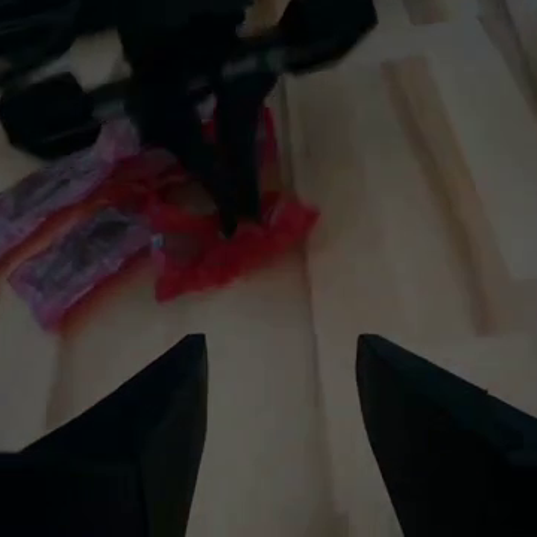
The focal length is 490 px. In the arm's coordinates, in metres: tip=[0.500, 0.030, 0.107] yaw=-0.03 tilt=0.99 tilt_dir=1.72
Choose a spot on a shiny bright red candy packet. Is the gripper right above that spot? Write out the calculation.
Shiny bright red candy packet: pixel (202, 260)
Spot straight below the gripper: (339, 466)
Gap right in the image ≈ -0.061 m
Gap up in the image ≈ 0.109 m
Image right, in the arm's axes = (cos(yaw), sin(yaw)) = (cos(-0.03), sin(-0.03)) = (1.000, -0.030)
Image up, in the arm's axes = (-sin(yaw), cos(yaw)) = (0.030, 1.000)
Move = gap right × image right + gap up × image up = -0.061 × (1.000, -0.030) + 0.109 × (0.030, 1.000) = (-0.058, 0.111) m
New position = tip + move = (0.500, 0.030) + (-0.058, 0.111) = (0.442, 0.141) m
Length of the move = √((-0.058)² + 0.111²) = 0.125 m
Lined up (within 0.02 m)? 0.125 ≥ 0.02, so no
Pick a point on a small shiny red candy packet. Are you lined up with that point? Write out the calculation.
Small shiny red candy packet: pixel (52, 281)
Spot straight below the gripper: (339, 466)
Gap right in the image ≈ -0.150 m
Gap up in the image ≈ 0.108 m
Image right, in the arm's axes = (cos(yaw), sin(yaw)) = (cos(-0.03), sin(-0.03)) = (1.000, -0.030)
Image up, in the arm's axes = (-sin(yaw), cos(yaw)) = (0.030, 1.000)
Move = gap right × image right + gap up × image up = -0.150 × (1.000, -0.030) + 0.108 × (0.030, 1.000) = (-0.147, 0.113) m
New position = tip + move = (0.500, 0.030) + (-0.147, 0.113) = (0.353, 0.143) m
Length of the move = √((-0.147)² + 0.113²) = 0.185 m
Lined up (within 0.02 m)? 0.185 ≥ 0.02, so no
